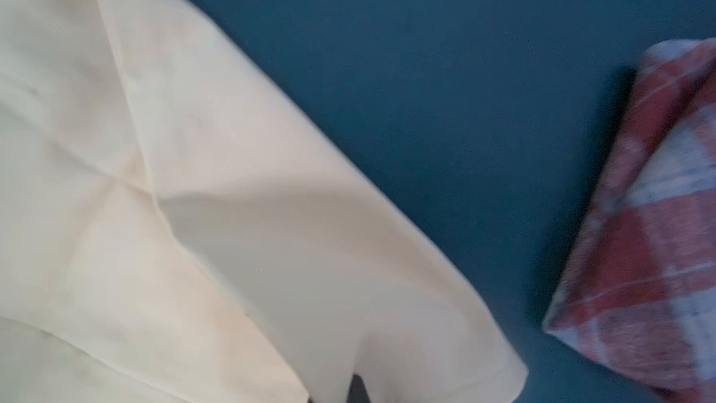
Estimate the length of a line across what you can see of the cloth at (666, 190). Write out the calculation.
Real size ≈ 21.1 cm
Edge pixels: (666, 42), (666, 399)
Size in pixels = 399 − 42 = 357 px
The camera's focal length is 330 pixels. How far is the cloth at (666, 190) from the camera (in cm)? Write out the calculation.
Depth = focal length × real size ÷ size in pixels = 330 × 21.1 ÷ 357 = 19.5 cm
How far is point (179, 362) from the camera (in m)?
0.164
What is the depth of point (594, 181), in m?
0.222
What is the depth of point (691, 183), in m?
0.184
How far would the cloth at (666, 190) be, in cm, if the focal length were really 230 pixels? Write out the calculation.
Depth = focal length × real size ÷ size in pixels = 230 × 21.1 ÷ 357 = 13.6 cm
